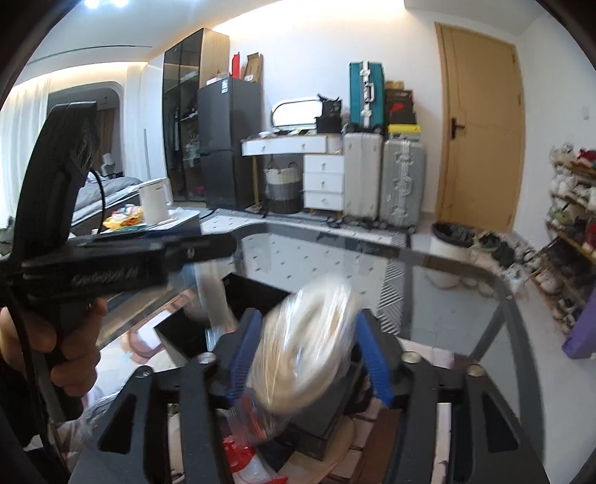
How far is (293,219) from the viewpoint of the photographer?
201.0 centimetres

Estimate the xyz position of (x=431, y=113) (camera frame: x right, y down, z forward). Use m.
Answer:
(1.133, -1.337, 1.576)

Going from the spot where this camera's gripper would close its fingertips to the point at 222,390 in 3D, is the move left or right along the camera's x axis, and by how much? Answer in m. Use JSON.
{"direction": "left", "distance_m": 0.029}

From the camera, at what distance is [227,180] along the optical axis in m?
2.125

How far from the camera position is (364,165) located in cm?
163.5

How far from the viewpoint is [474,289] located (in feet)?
1.212

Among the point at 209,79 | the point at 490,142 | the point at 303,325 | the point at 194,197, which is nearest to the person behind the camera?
the point at 303,325

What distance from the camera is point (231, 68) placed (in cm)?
179.0

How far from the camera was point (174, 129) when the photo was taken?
215.6 cm

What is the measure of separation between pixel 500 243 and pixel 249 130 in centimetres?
254.0

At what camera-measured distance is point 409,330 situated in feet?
0.928

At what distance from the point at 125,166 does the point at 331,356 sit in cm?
414.5

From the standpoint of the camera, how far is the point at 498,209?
1.707 m

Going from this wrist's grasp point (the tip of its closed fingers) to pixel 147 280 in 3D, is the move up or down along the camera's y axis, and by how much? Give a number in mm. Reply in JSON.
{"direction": "up", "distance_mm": 27}

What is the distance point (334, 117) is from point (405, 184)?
78.3 centimetres

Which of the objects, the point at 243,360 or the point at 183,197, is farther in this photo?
the point at 183,197

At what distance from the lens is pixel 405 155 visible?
1459 mm

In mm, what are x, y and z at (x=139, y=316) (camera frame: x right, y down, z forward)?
(-272, 94, 282)

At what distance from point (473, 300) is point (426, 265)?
138mm

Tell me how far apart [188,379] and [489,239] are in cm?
202.1

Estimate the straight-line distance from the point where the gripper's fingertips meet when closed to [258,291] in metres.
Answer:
0.123

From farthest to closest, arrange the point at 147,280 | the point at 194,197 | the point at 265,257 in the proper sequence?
the point at 194,197
the point at 265,257
the point at 147,280

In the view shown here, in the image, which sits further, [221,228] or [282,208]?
[282,208]

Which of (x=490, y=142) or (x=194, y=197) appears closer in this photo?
(x=490, y=142)

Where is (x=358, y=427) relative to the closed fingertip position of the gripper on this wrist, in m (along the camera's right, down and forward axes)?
(0.045, 0.120, 0.035)

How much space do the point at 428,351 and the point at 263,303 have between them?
0.688ft

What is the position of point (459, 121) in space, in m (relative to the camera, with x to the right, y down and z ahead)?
(1.395, -1.267, 1.505)
